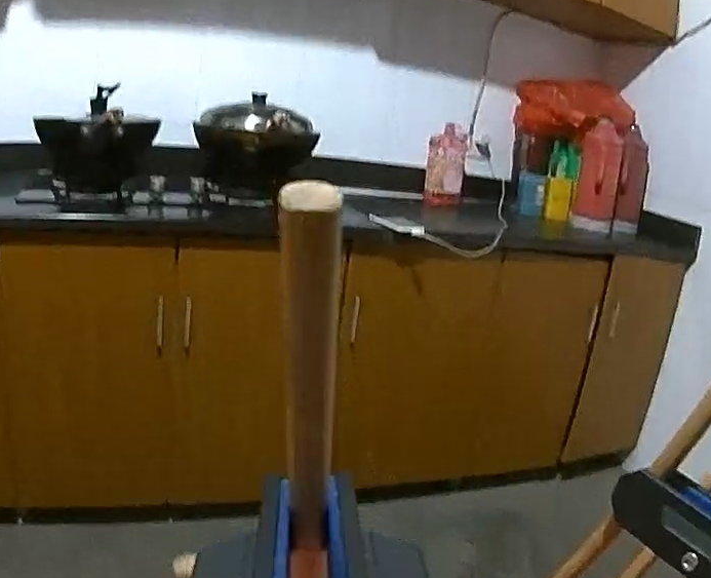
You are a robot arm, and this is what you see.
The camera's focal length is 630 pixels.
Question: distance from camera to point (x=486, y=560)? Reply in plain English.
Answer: That's 146cm.

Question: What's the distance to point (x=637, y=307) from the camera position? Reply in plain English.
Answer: 178cm, roughly.

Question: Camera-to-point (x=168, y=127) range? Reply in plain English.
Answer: 170cm, roughly.

